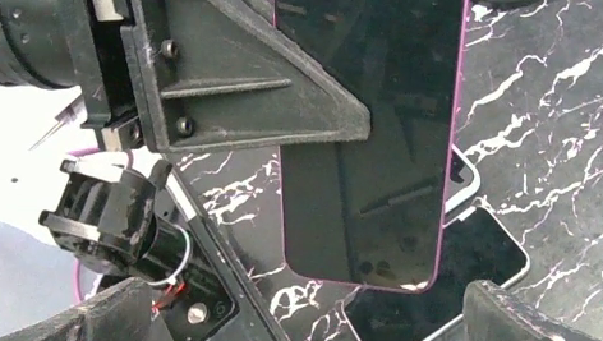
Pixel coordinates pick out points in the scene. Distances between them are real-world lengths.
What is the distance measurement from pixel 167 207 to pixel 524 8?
1.360ft

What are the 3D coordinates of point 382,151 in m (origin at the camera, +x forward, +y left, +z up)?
(0.225, -0.033, 0.007)

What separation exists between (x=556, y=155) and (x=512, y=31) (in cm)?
14.4

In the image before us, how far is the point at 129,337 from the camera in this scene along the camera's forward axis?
0.431 feet

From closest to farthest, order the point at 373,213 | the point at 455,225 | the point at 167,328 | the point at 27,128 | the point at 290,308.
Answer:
the point at 373,213 → the point at 455,225 → the point at 290,308 → the point at 167,328 → the point at 27,128

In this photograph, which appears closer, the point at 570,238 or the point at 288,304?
the point at 570,238

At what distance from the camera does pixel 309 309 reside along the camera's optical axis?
1.556 ft

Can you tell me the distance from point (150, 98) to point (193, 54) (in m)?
0.024

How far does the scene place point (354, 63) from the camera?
213mm

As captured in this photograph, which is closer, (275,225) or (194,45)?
(194,45)

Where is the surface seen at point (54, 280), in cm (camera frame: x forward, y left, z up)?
(62.9, 27.7, -12.5)

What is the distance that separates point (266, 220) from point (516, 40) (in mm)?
293

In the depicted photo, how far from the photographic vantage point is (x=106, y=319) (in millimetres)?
119

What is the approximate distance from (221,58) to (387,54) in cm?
6.2

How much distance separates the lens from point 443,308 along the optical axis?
421mm

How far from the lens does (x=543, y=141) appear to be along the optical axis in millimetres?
460

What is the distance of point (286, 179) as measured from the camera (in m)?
0.237

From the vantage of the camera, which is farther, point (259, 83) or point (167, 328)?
point (167, 328)

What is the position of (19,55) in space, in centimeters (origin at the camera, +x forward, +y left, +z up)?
(22.6, 10.9, 4.4)

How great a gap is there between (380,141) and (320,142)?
24 millimetres

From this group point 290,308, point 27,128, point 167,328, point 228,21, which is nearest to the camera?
point 228,21

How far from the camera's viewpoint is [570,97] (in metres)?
0.469

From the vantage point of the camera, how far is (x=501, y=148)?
473 millimetres
